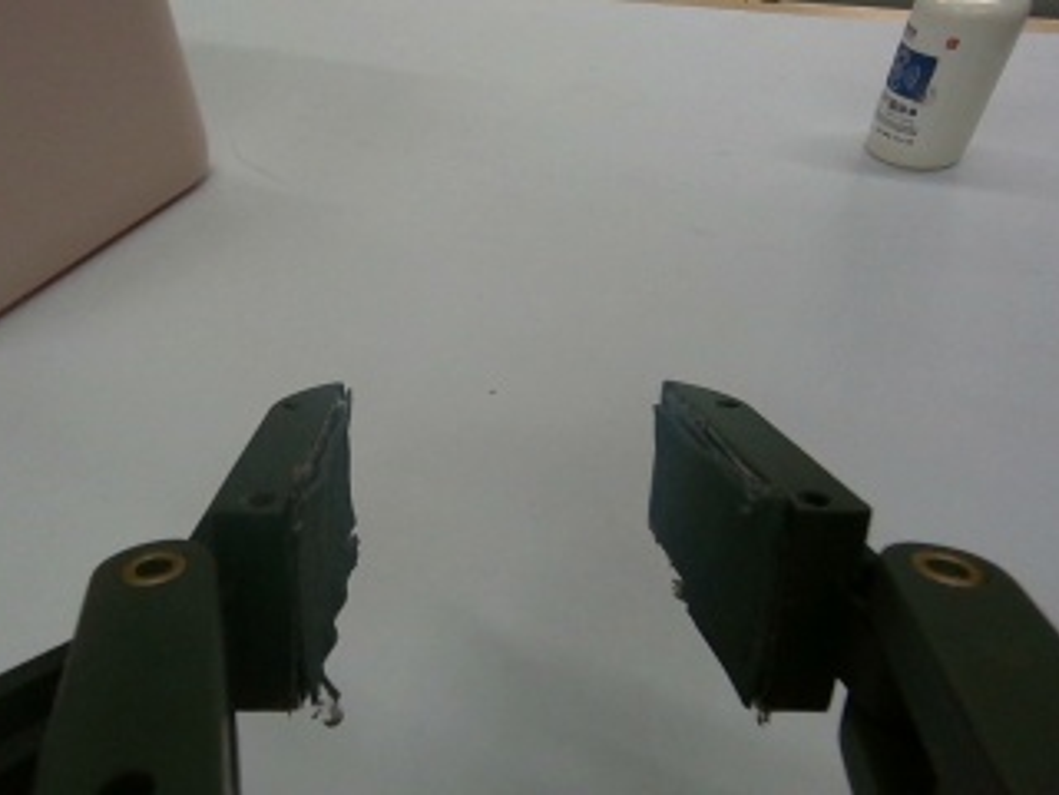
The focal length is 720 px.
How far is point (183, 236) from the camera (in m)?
0.25
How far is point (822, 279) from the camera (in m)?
0.21
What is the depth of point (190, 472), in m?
0.18
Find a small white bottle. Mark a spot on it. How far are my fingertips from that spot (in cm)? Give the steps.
Where the fingertips would meet: at (499, 438), depth ≈ 11.2 cm
Small white bottle: at (931, 77), depth ≈ 22.7 cm
Forward = object depth − fingertip depth = 22.7 − 11.2 = 11.5 cm
Right of the fingertips ≈ 14.7 cm
Down from the fingertips ≈ -10.8 cm
Total distance = √(forward² + right² + down²) = √(11.5² + 14.7² + (-10.8)²) = 21.6 cm
